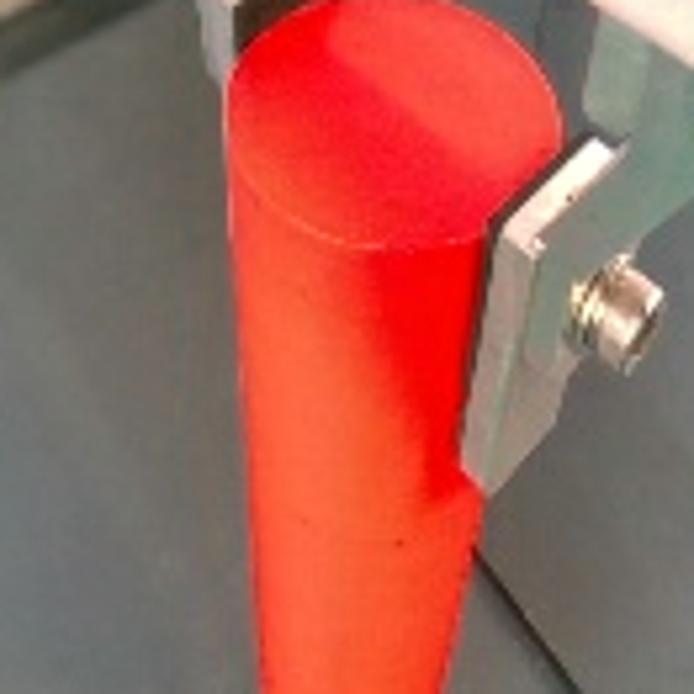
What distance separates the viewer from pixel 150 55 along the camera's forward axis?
303 millimetres

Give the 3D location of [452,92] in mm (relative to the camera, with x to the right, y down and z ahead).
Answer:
(17, -30, 137)

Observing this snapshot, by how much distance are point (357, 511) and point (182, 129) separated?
18.9 centimetres

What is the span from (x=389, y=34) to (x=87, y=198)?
0.18 meters

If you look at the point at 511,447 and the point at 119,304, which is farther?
the point at 119,304

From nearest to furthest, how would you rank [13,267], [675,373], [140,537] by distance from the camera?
[13,267]
[140,537]
[675,373]

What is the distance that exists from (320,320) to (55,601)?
0.679 feet

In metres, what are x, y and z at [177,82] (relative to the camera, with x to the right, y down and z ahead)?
(-0.061, -0.071, 0.309)

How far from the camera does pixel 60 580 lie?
293mm

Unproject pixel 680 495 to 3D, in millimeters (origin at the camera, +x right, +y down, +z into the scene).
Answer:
(135, 45, 335)

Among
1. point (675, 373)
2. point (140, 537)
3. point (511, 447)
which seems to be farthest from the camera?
point (675, 373)

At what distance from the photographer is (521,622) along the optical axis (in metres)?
0.37

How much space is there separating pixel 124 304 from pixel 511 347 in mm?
210

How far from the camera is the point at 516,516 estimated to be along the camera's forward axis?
14.55 inches

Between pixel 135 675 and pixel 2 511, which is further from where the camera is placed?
pixel 135 675

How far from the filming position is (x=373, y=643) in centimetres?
18.0

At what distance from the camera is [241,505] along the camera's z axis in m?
0.33

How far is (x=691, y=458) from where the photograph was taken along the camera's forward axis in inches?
13.18

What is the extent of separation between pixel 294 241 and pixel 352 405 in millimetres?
25

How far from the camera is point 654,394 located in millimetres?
345

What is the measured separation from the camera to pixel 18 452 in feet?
0.94

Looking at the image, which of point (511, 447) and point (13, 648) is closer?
point (511, 447)

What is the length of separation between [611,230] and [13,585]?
0.794 feet
